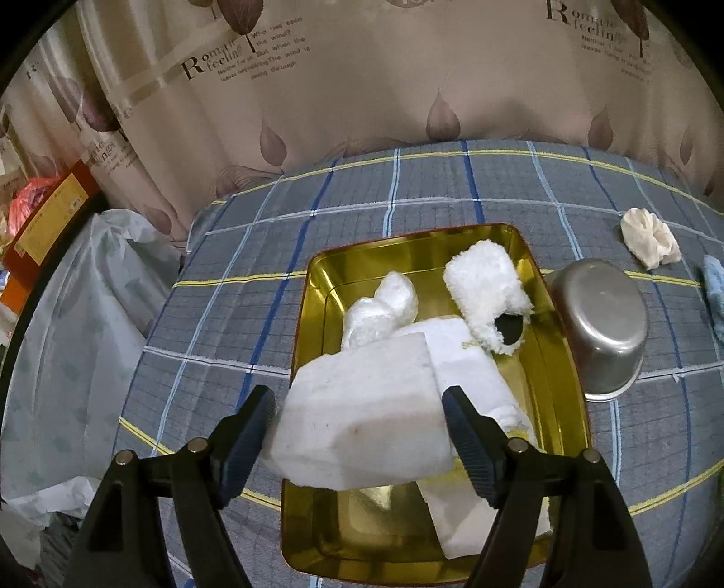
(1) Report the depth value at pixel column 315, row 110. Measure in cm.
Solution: 34.1
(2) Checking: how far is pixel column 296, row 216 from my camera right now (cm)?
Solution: 35.9
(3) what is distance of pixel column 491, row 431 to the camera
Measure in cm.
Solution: 7.7
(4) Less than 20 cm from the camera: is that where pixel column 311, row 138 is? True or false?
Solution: False
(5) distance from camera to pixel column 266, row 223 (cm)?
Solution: 37.3
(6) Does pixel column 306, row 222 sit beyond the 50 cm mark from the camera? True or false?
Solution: False
